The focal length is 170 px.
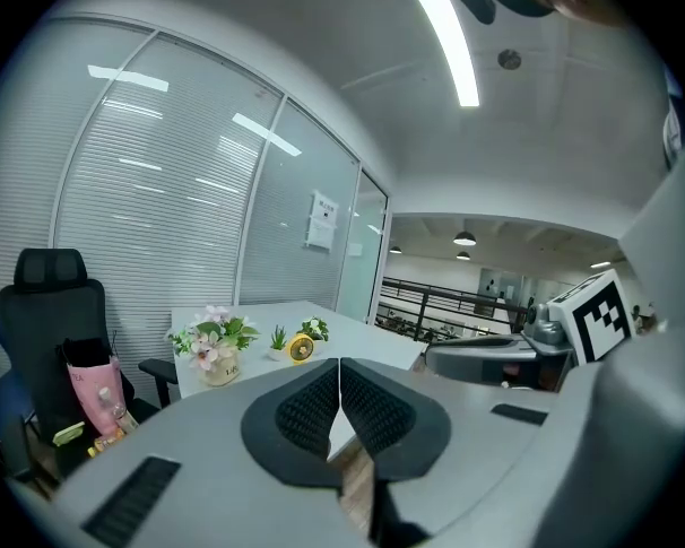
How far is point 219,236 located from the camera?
0.855 m

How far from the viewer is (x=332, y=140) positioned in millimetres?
1433

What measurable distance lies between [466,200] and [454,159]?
75.8 cm

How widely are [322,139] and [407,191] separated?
5.791 ft

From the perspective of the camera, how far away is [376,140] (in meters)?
2.042

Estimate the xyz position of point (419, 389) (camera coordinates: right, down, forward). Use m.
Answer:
(0.034, 0.050, 0.062)

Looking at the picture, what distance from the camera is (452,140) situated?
6.610ft

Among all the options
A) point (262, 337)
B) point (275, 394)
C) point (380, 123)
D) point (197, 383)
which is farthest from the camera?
point (380, 123)

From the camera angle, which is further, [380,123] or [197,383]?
[380,123]

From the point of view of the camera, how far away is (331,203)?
155.0 cm

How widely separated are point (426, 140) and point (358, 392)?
11.054 ft

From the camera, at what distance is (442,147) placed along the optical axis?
221.6 centimetres

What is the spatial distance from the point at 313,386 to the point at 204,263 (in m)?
1.063

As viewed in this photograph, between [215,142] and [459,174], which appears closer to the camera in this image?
[215,142]

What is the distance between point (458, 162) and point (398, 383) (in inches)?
129.03

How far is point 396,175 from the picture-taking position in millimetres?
2640

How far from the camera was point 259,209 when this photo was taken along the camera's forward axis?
3.363 ft

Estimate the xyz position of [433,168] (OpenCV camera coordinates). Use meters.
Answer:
(1.481, -1.714, 2.357)

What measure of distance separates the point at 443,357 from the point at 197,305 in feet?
3.734

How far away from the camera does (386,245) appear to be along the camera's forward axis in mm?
2630

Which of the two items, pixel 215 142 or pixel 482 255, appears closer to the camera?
pixel 215 142

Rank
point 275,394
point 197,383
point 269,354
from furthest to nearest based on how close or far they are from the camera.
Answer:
point 269,354 > point 197,383 > point 275,394

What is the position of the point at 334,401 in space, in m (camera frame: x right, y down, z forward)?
(-0.005, 0.078, 0.089)
